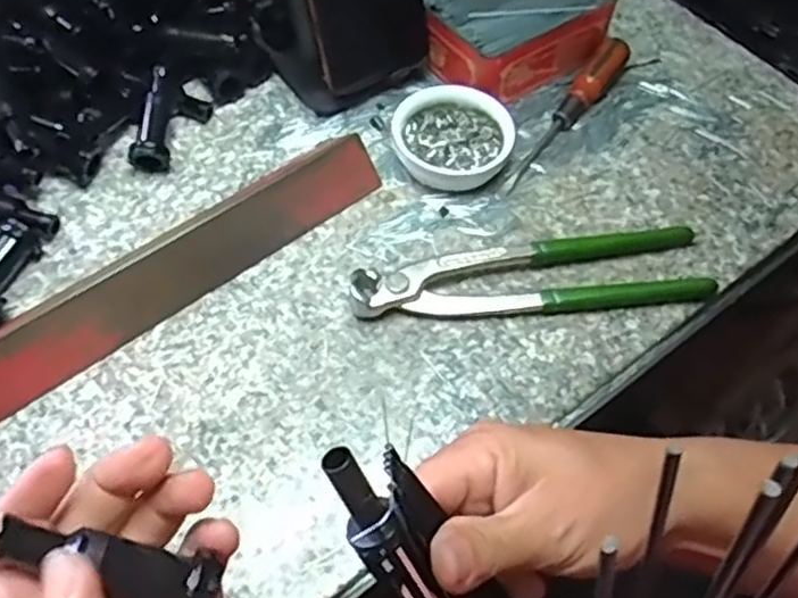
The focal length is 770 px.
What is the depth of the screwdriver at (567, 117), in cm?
49.8
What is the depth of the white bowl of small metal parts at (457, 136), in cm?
47.6
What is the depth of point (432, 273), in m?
0.414
